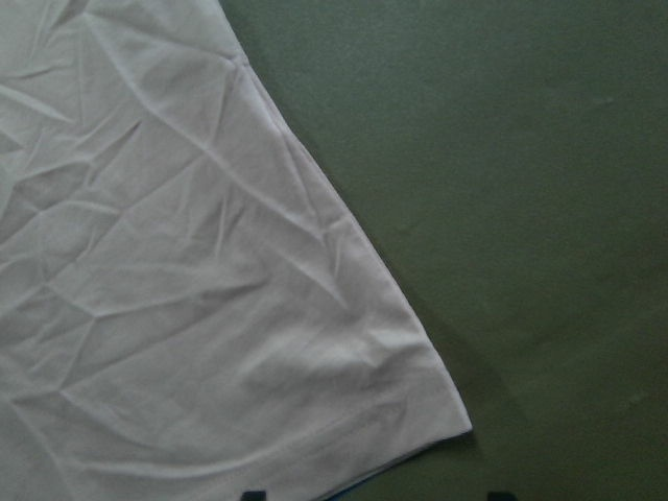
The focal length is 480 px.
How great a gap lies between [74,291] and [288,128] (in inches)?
4.10

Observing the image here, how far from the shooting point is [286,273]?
6.60 inches

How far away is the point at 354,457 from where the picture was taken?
0.505ft

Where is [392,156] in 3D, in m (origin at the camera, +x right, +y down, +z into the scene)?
(0.019, -0.031, 0.163)

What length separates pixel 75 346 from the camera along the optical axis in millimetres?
184

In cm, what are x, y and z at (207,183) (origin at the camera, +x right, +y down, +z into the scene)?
(-4.7, -2.4, 17.8)

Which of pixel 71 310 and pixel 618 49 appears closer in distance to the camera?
pixel 618 49

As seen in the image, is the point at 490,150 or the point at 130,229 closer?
the point at 490,150

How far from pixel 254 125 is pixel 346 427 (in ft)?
0.36

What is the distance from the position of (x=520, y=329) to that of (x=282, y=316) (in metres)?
0.08

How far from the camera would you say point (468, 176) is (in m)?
0.16

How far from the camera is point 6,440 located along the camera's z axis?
18.5 centimetres

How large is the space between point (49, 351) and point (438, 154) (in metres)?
0.16

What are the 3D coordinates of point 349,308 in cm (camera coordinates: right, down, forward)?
(0.5, 2.0, 16.1)

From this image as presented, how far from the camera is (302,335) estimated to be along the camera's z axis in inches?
6.46

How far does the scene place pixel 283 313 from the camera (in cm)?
16.7

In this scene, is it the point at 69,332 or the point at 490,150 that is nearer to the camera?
the point at 490,150

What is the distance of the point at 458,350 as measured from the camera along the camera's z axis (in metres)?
0.15

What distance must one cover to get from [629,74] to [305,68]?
0.346ft

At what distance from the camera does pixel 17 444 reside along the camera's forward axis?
0.18m
